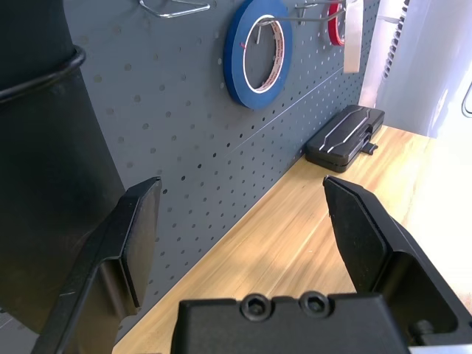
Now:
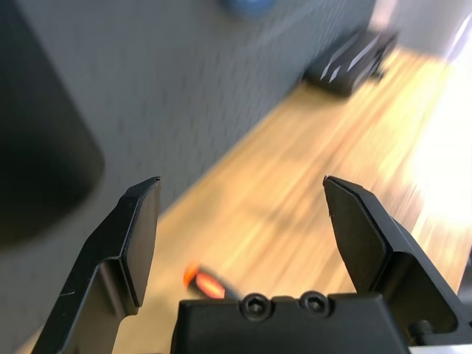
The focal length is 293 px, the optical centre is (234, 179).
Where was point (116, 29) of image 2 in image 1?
[148, 129]
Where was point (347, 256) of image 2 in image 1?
on the gripper
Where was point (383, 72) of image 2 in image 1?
[374, 146]
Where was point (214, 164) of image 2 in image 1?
[222, 235]
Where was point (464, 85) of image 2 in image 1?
[448, 157]
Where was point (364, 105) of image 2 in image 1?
[360, 176]
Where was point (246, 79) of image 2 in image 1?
[252, 158]
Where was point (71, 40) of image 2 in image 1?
[113, 140]
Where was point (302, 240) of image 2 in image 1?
hidden
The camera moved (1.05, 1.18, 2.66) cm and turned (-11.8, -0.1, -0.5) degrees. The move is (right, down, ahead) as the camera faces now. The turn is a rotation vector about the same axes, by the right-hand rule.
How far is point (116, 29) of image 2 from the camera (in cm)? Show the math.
Same point in image 1: (148, 129)
Lens distortion: small
Corrected for the turn = (148, 129) rotated by (11.8, 0.1, 0.5) degrees = (144, 63)
Shift in y = 63 - 29 = 34 px
Pixels from centre = 63 - 179 = -116 px
Depth = (focal length × move down - pixels from centre × move ahead) / shift = (293 × 1.18 - (-116) × 2.66) / 34 = (345.74 - (-308.56)) / 34 = 654.3 / 34 = 19.2 cm
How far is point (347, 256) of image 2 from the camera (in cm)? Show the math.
Same point in image 1: it moves with the camera, so can't triangulate
Estimated depth ≈ 10.7 cm
